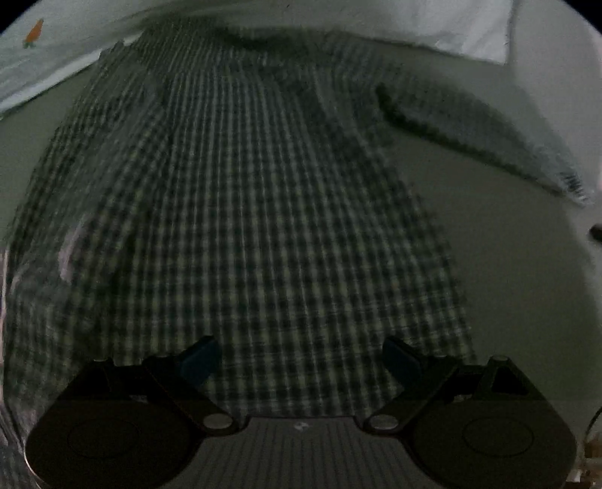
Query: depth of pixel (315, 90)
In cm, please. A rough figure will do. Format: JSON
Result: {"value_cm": 24}
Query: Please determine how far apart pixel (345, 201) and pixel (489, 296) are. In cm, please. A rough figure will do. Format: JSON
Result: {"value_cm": 13}
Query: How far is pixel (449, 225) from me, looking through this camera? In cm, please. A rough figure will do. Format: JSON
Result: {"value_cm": 19}
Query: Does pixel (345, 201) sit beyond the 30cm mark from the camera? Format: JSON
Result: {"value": false}
